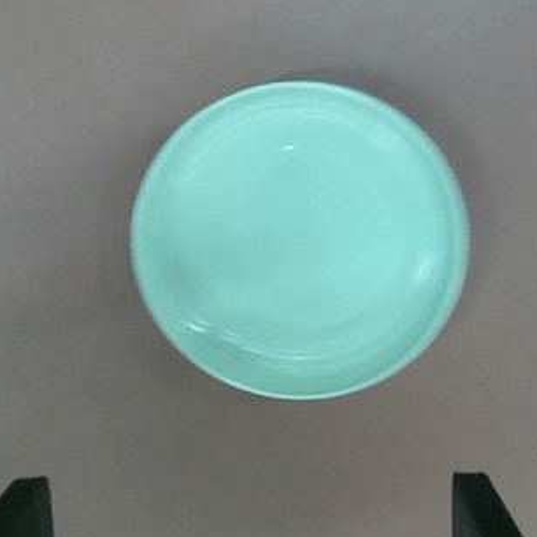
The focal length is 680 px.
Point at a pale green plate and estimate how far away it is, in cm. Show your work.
Location: (299, 237)
Opposite edges: (132, 240), (467, 240)
Apparent size = 467 - 132 = 335 px
Real size ≈ 19.8 cm
Distance = focal length * real size / apparent size = 680 * 19.8 / 335 = 40.2 cm
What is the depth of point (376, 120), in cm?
39.3
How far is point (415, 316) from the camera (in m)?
0.425
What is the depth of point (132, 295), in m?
0.443
